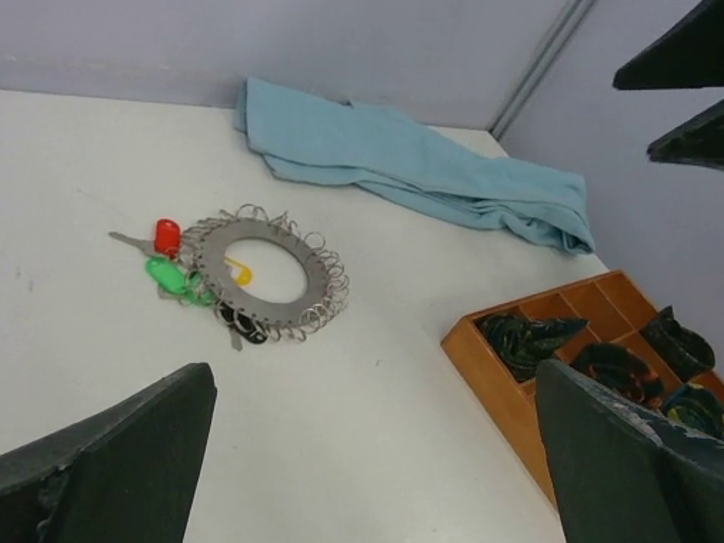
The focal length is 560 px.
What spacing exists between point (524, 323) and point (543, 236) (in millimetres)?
286

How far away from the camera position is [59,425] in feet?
1.224

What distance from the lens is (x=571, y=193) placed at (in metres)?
0.843

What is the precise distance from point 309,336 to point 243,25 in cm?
39.1

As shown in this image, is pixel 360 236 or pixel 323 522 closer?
pixel 323 522

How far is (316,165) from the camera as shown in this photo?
0.688 meters

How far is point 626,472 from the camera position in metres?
0.091

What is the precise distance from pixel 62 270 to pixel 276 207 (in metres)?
0.234

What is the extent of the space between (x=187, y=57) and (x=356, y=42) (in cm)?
22.8

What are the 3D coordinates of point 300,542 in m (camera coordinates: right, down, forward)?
(-0.043, 0.191, 0.385)

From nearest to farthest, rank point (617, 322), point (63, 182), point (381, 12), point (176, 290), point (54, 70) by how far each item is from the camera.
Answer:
point (176, 290) → point (63, 182) → point (54, 70) → point (617, 322) → point (381, 12)

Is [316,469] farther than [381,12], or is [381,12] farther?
[381,12]

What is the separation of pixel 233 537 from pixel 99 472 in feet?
1.052

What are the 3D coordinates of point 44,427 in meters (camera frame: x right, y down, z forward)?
(-0.209, 0.104, 0.368)

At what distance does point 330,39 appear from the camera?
2.437 ft

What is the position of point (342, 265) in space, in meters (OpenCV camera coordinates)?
(-0.021, -0.006, 0.603)

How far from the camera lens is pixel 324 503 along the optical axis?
41.2cm

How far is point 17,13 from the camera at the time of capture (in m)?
0.547

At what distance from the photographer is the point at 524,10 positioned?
87.0 cm

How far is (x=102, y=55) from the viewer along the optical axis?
616 millimetres

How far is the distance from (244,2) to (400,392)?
1.540ft

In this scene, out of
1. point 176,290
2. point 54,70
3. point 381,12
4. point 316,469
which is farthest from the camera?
point 381,12

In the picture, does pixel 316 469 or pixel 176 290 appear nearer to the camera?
pixel 316 469
